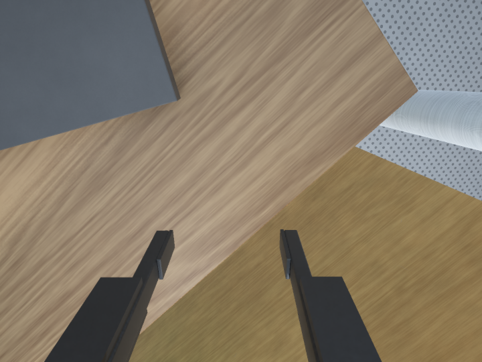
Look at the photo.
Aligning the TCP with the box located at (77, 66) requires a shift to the left.
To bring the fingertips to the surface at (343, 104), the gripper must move 11.9 centimeters to the right, 5.5 centimeters up and 18.0 centimeters forward.
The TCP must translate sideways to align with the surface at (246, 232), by 1.4 centimeters to the right.
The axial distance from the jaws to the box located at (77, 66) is 10.7 centimeters.
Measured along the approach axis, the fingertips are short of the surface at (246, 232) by 15.9 centimeters.
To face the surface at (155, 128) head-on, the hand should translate 8.1 centimeters to the left and 3.3 centimeters up.
